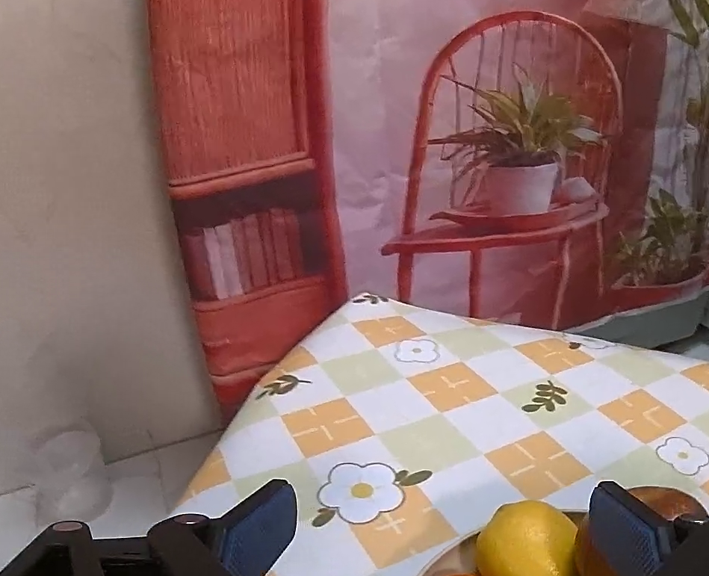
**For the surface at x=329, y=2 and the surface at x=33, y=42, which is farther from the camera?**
The surface at x=33, y=42.

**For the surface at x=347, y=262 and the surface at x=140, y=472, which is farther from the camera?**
The surface at x=140, y=472.

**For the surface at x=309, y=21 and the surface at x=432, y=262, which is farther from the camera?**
The surface at x=432, y=262.

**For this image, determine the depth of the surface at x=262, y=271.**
73.7 cm.

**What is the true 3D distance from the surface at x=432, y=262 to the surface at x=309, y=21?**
40.8 cm.

